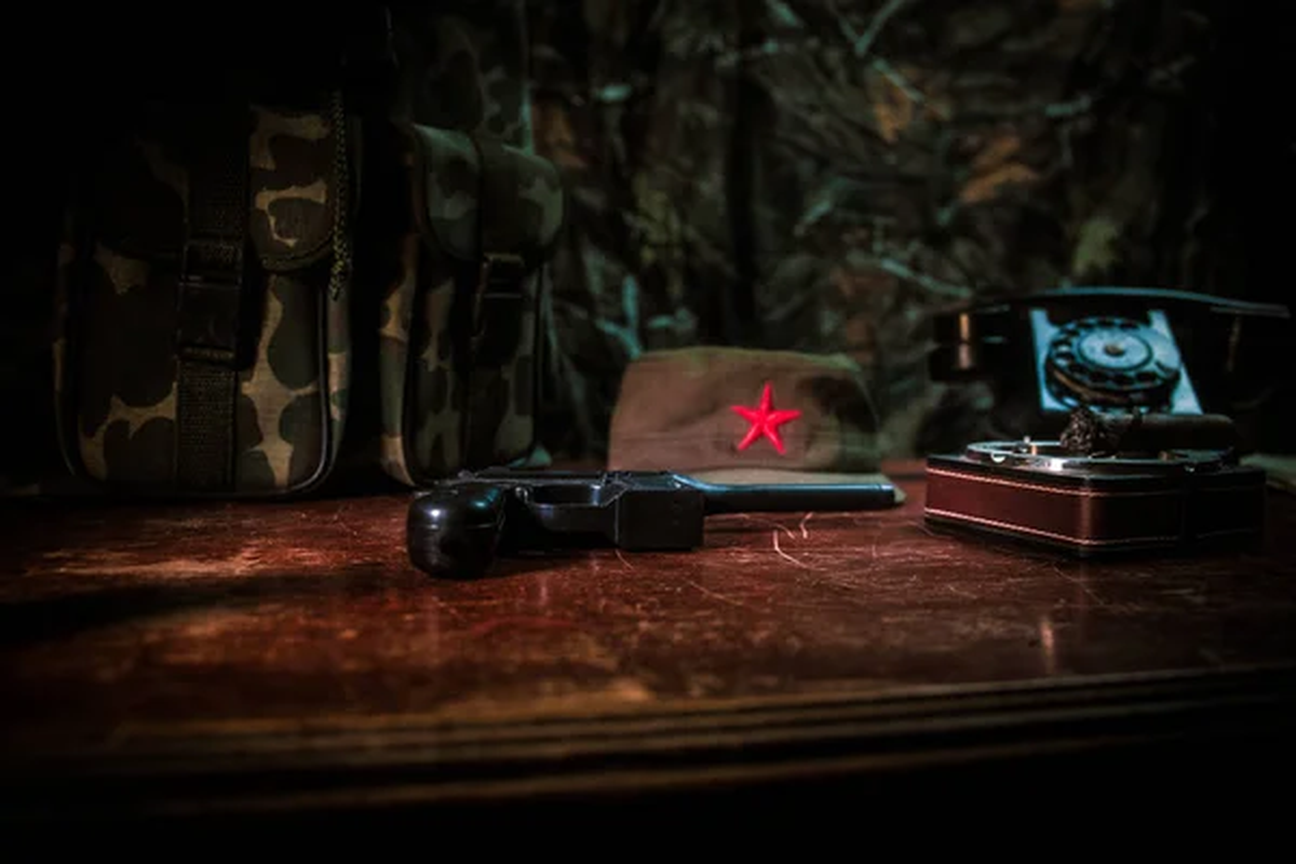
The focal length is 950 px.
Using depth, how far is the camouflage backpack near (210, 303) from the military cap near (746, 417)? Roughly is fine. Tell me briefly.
Estimated: 360 mm.
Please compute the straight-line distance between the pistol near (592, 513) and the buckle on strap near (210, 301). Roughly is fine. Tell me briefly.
314 mm
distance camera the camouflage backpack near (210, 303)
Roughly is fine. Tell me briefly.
I'd estimate 614 mm.
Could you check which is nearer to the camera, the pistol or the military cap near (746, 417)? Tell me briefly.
The pistol is nearer the lens.
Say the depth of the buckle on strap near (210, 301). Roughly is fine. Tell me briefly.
614 mm from the camera.
